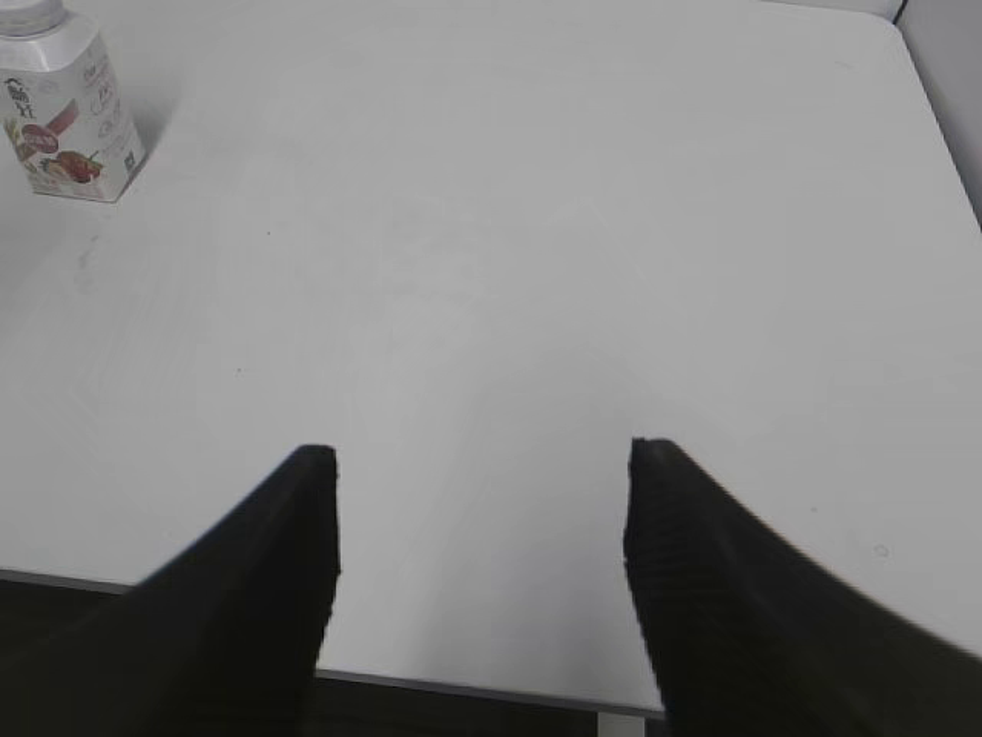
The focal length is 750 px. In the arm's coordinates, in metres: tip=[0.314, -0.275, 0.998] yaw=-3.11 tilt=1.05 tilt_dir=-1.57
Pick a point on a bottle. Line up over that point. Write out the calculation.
Bottle: pixel (71, 131)
Going straight down, the gripper lands at: (445, 728)
Error right in the image ≈ -0.199 m
Error up in the image ≈ 0.266 m
Image right, in the arm's axes = (cos(yaw), sin(yaw)) = (cos(-3.11), sin(-3.11)) = (-1.000, -0.032)
Image up, in the arm's axes = (-sin(yaw), cos(yaw)) = (0.032, -1.000)
Move = error right * image right + error up * image up = -0.199 * (-1.000, -0.032) + 0.266 * (0.032, -1.000) = (0.208, -0.260) m
Goal = tip + move = (0.314, -0.275) + (0.208, -0.260) = (0.522, -0.535) m
Length of the move = sqrt(0.208^2 + (-0.260)^2) = 0.333 m
Lined up before moving (within 0.02 m)? 0.333 >= 0.02, so no
